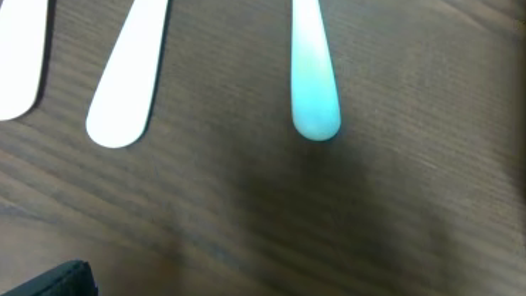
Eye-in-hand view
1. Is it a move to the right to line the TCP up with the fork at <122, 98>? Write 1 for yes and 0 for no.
0
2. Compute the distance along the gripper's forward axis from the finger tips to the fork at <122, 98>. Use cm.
10.8
